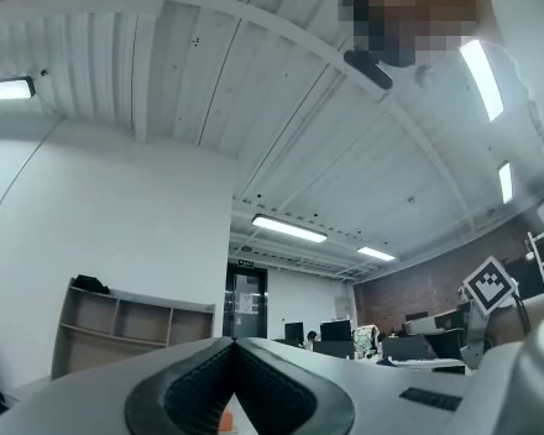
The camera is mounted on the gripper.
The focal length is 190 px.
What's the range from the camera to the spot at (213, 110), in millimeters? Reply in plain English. The range from the camera to the spot at (213, 110) is 1585 mm.
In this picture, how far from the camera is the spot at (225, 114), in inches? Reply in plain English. The spot at (225, 114) appears at a camera distance of 64.3 in.
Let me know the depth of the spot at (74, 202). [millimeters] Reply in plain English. From where the picture was taken, the spot at (74, 202) is about 909 mm away.
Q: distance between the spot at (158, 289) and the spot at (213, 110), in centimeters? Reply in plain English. The real-world distance between the spot at (158, 289) and the spot at (213, 110) is approximately 160.4 cm.
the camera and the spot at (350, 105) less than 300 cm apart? Yes
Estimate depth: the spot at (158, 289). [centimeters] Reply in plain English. The distance from the camera to the spot at (158, 289) is 97.9 cm.
